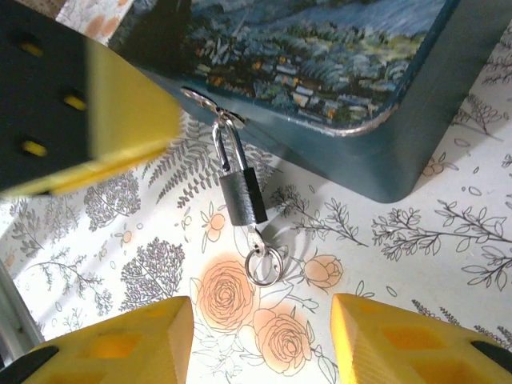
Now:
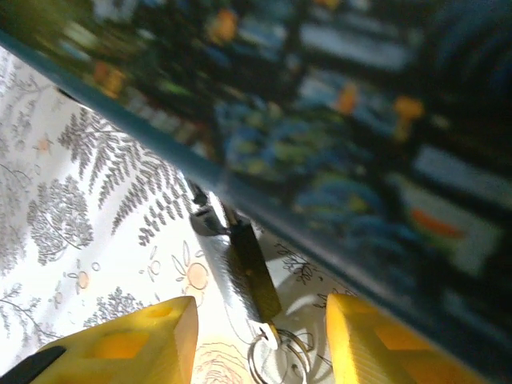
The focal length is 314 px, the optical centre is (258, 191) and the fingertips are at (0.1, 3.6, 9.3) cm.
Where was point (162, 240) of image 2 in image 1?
[194, 203]
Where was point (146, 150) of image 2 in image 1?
[190, 148]
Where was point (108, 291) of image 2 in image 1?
[147, 241]
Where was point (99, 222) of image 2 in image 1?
[147, 196]
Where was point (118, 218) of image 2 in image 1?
[163, 192]
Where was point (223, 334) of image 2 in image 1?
[231, 254]
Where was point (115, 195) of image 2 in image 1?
[162, 178]
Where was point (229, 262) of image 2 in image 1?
[238, 189]
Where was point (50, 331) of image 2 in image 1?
[91, 278]
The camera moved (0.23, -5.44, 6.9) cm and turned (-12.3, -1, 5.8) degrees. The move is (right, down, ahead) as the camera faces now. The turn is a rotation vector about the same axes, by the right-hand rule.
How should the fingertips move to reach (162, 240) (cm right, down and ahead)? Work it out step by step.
In image 1: (194, 203)
Lens distortion: small
Corrected for the turn = (194, 203) rotated by (12.3, 1, -5.8) degrees = (197, 141)
Parallax in y = 141 - 240 = -99 px
Pixels from centre = 141 - 191 = -50 px
Depth = (focal length * move down - pixels from centre * move ahead) / parallax = (314 * (-5.44) - (-50) * 6.9) / (-99) = (-1708.16 - (-345)) / (-99) = -1363.16 / (-99) = 13.8 cm
Right of the camera = (x - centre x) * depth / focal length = (162 - 258) * 13.8 / 314 = -4.2 cm
Down from the camera = (y - centre y) * depth / focal length = (240 - 191) * 13.8 / 314 = 2.2 cm
Offset = (right, down, depth) - fingertips = (-4.2, 2.2, 13.8) - (0.1, 3.6, 9.3) = (-4.3, -1.4, 4.5) cm
If I closed now, would that point be between the fingertips? no
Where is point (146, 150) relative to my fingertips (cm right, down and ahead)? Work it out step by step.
In image 1: (190, 148)
Lens distortion: small
Corrected for the turn = (190, 148) rotated by (12.3, 1, -5.8) degrees = (185, 84)
Parallax in y = 84 - 150 = -66 px
Pixels from centre = 84 - 191 = -107 px
Depth = (focal length * move down - pixels from centre * move ahead) / parallax = (314 * (-5.44) - (-107) * 6.9) / (-66) = (-1708.16 - (-738.3)) / (-66) = -969.86 / (-66) = 14.7 cm
Right of the camera = (x - centre x) * depth / focal length = (146 - 258) * 14.7 / 314 = -5.2 cm
Down from the camera = (y - centre y) * depth / focal length = (150 - 191) * 14.7 / 314 = -1.9 cm
Offset = (right, down, depth) - fingertips = (-5.2, -1.9, 14.7) - (0.1, 3.6, 9.3) = (-5.3, -5.5, 5.4) cm
If I closed now, would that point be between the fingertips? no
